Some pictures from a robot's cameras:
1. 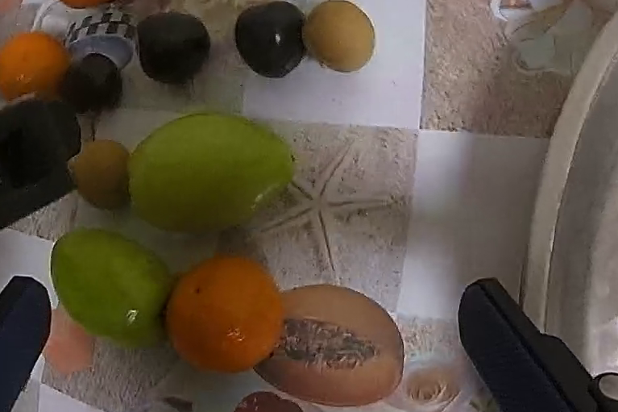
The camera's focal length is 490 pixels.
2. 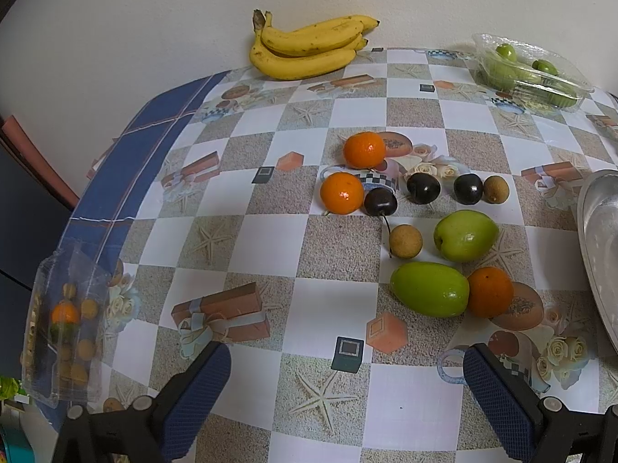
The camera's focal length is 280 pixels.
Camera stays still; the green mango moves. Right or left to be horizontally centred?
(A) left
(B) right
A
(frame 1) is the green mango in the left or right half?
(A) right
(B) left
B
